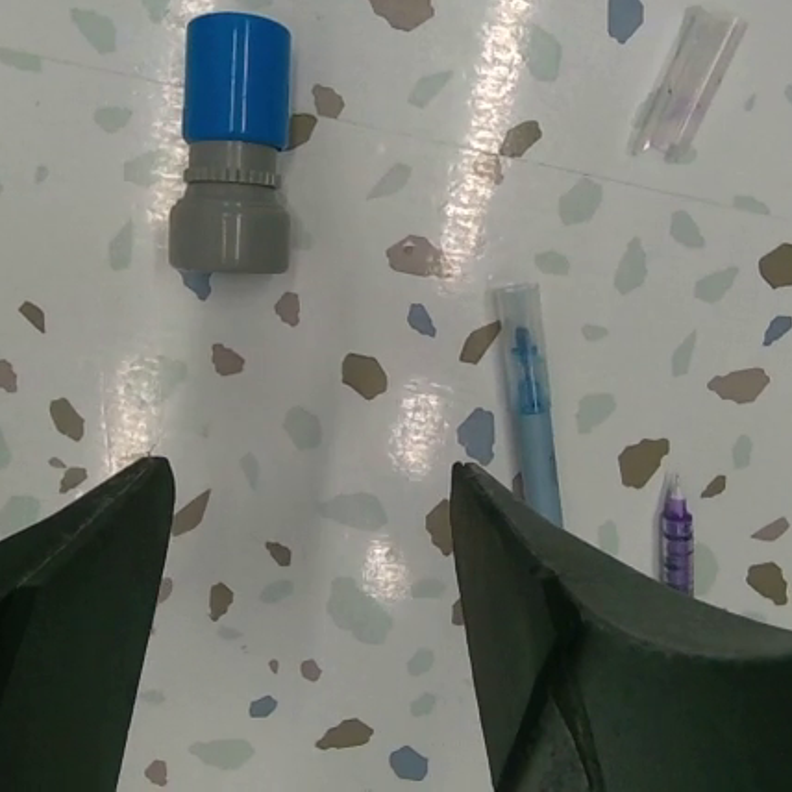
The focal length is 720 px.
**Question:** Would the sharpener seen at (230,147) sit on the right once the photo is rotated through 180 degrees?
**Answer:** yes

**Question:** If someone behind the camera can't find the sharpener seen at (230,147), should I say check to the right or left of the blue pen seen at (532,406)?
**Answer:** left

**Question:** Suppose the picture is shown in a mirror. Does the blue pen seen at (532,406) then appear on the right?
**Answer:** no

